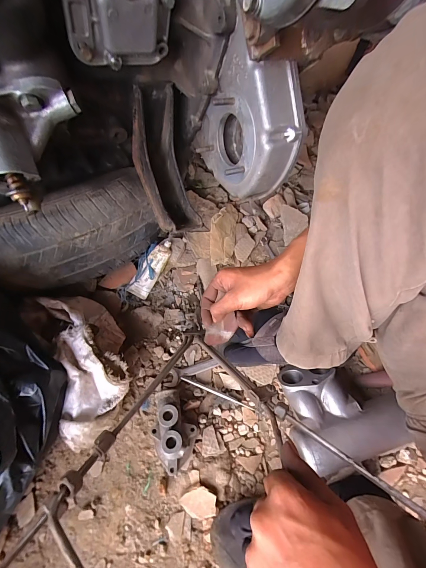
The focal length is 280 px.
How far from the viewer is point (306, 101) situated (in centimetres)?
83.4

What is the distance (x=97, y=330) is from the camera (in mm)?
466

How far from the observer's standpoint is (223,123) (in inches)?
15.79

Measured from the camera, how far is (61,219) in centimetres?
42.6

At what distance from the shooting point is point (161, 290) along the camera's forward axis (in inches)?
22.73

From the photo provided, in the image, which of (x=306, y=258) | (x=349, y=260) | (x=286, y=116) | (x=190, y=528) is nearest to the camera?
(x=349, y=260)

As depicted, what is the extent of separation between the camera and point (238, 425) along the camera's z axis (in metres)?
0.490

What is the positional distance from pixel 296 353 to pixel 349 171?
0.256 meters

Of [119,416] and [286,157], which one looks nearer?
[286,157]

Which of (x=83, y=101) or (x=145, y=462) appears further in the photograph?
(x=145, y=462)

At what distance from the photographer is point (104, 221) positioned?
457 mm

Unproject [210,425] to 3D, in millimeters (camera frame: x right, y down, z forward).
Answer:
(-4, 245, 480)

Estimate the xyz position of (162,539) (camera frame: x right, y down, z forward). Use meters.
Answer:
(-0.076, 0.381, 0.413)

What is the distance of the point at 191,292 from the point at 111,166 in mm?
283

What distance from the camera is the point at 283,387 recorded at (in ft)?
1.575

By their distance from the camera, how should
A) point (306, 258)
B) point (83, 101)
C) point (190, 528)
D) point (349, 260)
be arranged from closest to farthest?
point (349, 260)
point (306, 258)
point (83, 101)
point (190, 528)

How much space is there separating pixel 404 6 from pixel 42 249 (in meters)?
0.508

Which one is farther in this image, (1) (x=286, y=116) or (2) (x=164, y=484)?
(2) (x=164, y=484)

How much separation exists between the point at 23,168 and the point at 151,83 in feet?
0.703

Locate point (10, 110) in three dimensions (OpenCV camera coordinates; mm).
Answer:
(-217, -185, 297)

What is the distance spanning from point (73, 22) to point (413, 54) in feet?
1.062

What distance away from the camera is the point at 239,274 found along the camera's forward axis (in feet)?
1.214

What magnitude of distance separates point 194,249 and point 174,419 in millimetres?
325
